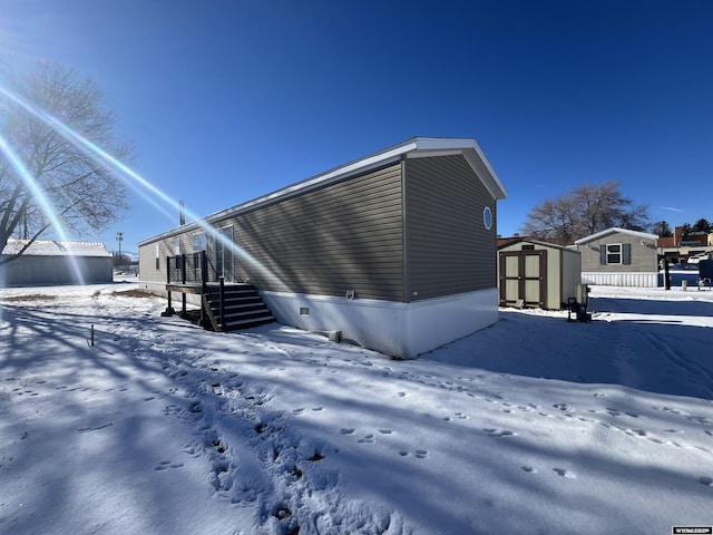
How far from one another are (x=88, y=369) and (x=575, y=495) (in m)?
6.36

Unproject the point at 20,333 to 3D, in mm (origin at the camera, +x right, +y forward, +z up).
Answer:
(-7936, 7520, -1566)

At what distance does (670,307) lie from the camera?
12125 millimetres

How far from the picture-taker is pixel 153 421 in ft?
10.8

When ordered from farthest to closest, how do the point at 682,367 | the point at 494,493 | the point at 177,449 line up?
the point at 682,367 → the point at 177,449 → the point at 494,493

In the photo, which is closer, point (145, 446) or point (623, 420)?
point (145, 446)

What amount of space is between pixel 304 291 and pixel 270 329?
135 centimetres

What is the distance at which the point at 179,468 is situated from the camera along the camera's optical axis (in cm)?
254

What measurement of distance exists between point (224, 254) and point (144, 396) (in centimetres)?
814

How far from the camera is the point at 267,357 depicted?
5.66 meters

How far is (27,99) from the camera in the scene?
39.8ft

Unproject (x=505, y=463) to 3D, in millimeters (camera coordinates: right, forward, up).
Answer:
(1239, 2650, -1628)

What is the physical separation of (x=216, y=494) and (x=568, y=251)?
13622 mm

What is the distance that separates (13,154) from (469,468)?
18268 mm

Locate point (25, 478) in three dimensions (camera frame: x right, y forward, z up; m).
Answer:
(-2.51, 2.41, -1.60)

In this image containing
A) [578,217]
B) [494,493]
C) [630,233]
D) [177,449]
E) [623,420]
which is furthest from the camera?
[578,217]

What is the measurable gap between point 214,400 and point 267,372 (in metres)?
1.01

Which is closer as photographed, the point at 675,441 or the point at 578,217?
the point at 675,441

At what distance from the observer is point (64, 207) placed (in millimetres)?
14109

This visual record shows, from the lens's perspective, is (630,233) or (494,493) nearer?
(494,493)

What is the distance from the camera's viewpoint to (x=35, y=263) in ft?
96.2

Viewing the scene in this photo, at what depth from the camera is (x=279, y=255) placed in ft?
29.0

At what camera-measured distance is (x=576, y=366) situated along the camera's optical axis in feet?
18.2
